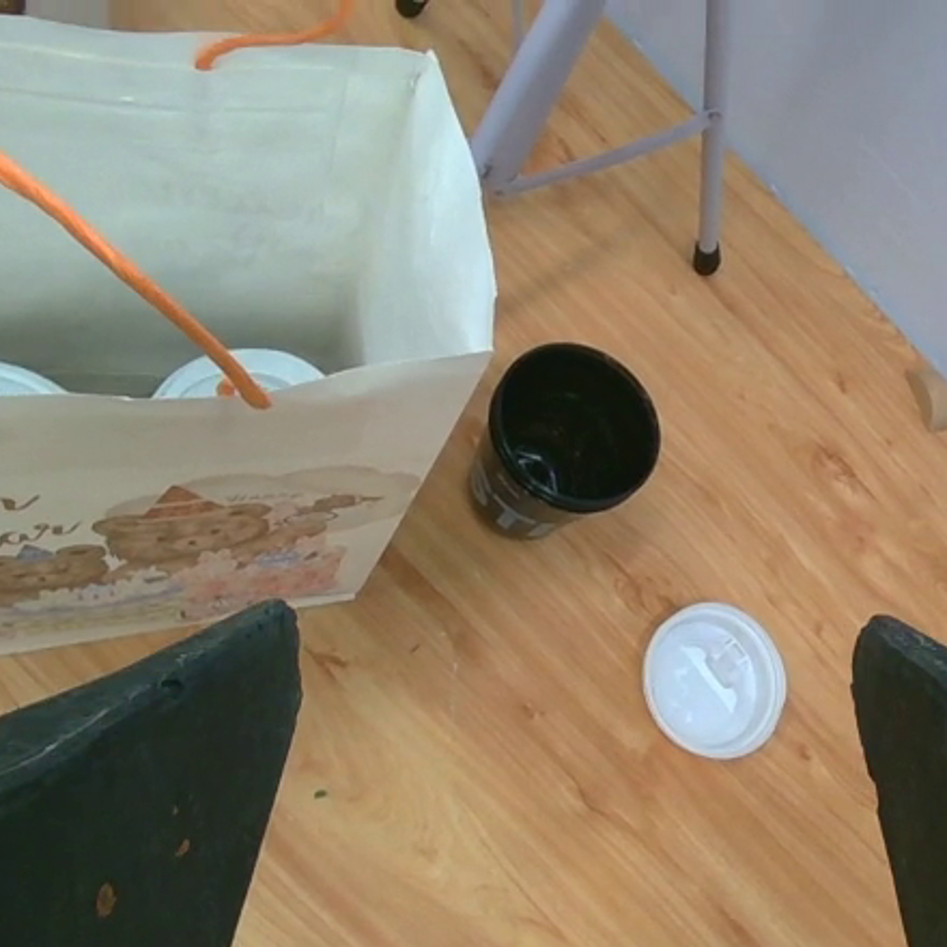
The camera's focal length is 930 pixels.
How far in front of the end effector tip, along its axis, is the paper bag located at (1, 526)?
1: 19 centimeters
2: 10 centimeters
2: 10 centimeters
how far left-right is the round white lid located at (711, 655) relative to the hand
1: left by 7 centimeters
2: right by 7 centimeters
2: right by 7 centimeters
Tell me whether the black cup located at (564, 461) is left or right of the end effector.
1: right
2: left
2: left
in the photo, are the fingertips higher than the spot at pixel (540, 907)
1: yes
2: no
1: yes
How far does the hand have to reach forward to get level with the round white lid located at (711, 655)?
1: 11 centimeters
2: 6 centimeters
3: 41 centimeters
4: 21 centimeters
4: 21 centimeters
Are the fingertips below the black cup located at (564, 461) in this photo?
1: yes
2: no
1: yes
